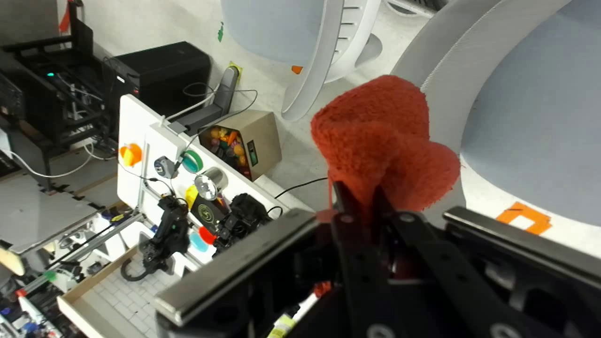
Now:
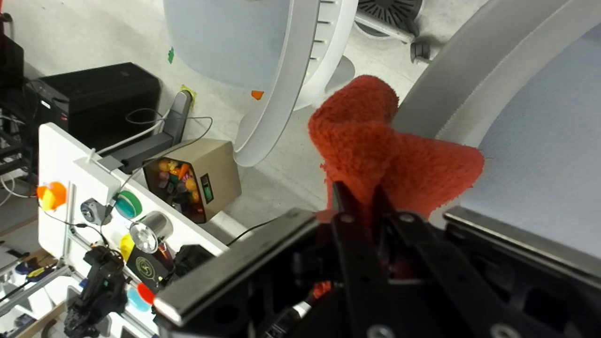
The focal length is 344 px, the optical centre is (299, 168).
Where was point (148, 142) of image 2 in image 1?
[201, 112]
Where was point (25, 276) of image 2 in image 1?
[109, 220]
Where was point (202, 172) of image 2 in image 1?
[248, 139]
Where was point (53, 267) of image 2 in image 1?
[130, 214]
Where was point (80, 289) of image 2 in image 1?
[150, 233]
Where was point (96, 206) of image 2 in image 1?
[166, 163]
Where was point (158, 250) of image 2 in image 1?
[217, 199]
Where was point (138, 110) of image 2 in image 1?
[193, 84]
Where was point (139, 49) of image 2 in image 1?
[192, 29]
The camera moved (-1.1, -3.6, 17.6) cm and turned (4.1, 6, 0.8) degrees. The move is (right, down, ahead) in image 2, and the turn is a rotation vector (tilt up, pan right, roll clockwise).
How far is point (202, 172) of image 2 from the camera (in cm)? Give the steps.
Match in image 1: (248, 139)
Lens distortion: small
With the camera's turn undone = (248, 139) rotated by (-4.1, -6, -0.8) degrees = (210, 164)
Parallax in x = 210 - 202 = 8 px, too small to triangulate
Depth by eye: about 140.0 cm
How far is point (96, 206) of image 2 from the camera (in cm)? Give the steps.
Match in image 1: (166, 163)
Lens distortion: small
With the camera's turn undone = (166, 163) rotated by (-4.1, -6, -0.8) degrees = (123, 190)
Parallax in x = 123 - 96 = 27 px
Pixels from centre = 123 - 299 = -176 px
Depth = (focal length * move right - pixels from centre * move ahead) / parallax = (344 * (-1.1) - (-176) * 17.6) / 27 = (-378.4 - (-3097.6)) / 27 = 2719.2 / 27 = 100.7 cm
